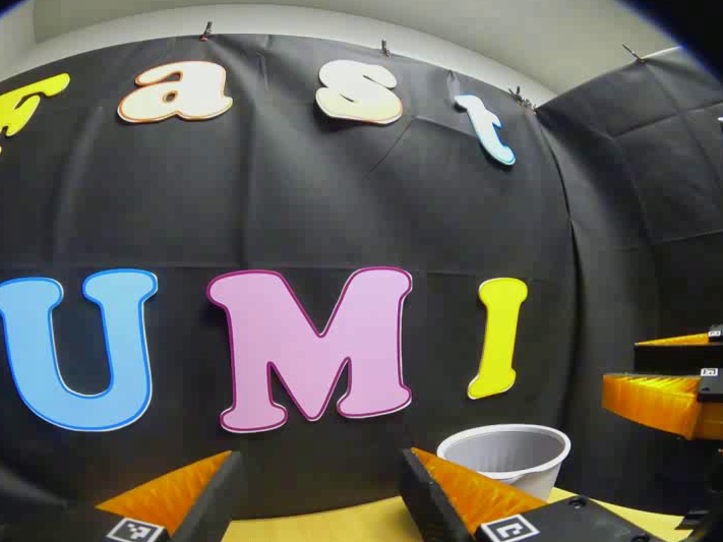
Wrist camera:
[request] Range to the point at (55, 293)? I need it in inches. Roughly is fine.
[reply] Looks like 13 inches.
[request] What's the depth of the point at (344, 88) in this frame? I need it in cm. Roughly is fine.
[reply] Somewhere near 61 centimeters.
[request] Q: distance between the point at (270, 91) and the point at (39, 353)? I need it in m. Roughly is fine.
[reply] It's about 0.68 meters.
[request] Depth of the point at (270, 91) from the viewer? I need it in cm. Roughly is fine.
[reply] 54 centimeters or so.
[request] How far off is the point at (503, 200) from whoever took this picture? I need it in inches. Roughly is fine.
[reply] 27 inches, roughly.
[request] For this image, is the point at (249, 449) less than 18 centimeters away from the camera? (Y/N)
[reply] N.
